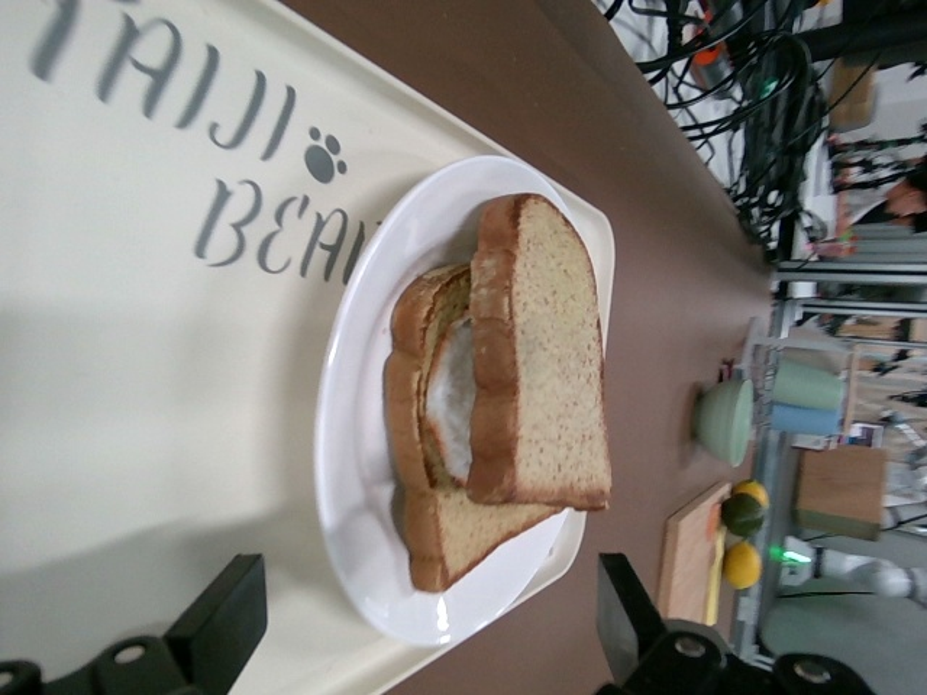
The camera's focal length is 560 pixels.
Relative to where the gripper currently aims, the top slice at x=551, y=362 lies 5 centimetres to the right and 5 centimetres up.
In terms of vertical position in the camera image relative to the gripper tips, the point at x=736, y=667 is further down.
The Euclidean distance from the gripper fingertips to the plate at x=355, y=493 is 6 centimetres.
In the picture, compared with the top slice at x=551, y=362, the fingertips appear lower.
